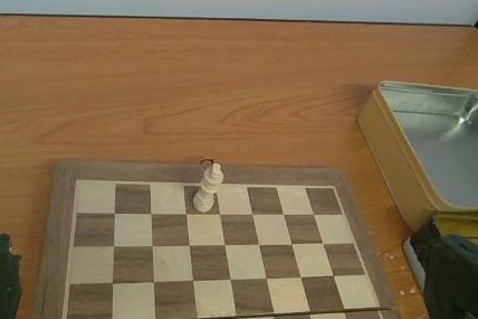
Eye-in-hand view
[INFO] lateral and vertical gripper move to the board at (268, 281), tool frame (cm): 4 to the right and 21 down
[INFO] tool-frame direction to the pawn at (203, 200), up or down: down
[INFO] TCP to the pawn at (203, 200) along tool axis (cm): 24
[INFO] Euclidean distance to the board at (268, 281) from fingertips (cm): 28
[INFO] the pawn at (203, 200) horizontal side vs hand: left
